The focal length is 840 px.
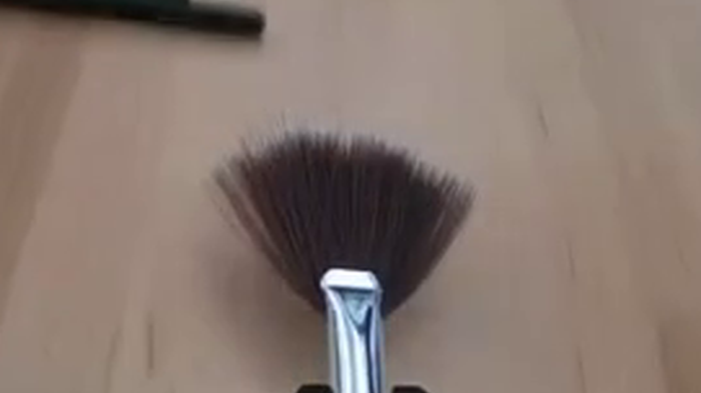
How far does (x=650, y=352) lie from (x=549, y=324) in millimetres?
18

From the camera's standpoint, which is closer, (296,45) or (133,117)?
(133,117)

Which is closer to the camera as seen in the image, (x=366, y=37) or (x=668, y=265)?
(x=668, y=265)

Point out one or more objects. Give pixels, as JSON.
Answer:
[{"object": "dark-handled fan brush", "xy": [345, 239]}]

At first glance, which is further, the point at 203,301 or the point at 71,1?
the point at 71,1

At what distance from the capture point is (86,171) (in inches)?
5.72

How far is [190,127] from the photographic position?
158 mm

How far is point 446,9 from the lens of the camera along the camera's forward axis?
0.675 ft

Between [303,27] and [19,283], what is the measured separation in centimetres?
9.0

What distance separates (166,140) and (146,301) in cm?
3.7

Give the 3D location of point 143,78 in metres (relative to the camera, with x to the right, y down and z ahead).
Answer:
(-0.041, -0.023, 0.165)

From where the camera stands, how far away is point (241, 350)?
127 mm

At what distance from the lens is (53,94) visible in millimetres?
157

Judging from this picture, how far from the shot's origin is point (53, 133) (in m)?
0.150

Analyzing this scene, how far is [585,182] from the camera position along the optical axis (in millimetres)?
173

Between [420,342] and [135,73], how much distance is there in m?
0.078

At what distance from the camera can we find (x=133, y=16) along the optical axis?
0.582ft

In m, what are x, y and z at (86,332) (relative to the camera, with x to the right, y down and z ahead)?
(-0.040, 0.021, 0.123)
